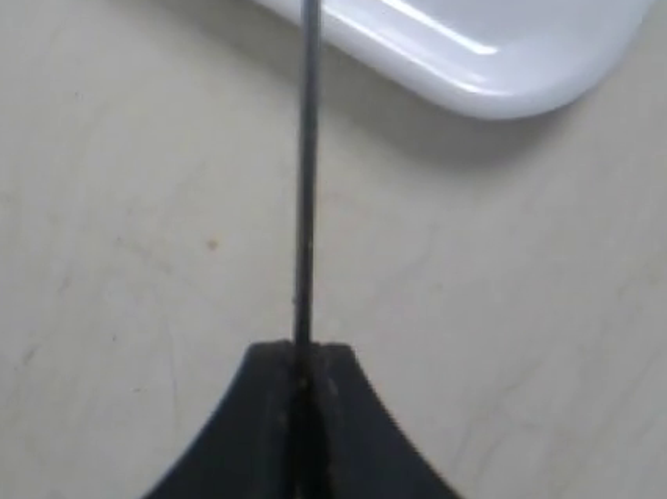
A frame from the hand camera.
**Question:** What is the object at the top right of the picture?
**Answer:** It is a glossy white object with a rounded corner, which looks like a tray or dish.

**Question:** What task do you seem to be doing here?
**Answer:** I seem to be holding or moving a thin, dark rod over a pale surface.

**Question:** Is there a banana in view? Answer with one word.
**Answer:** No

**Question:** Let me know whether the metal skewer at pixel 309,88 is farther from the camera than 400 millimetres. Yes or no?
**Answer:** no

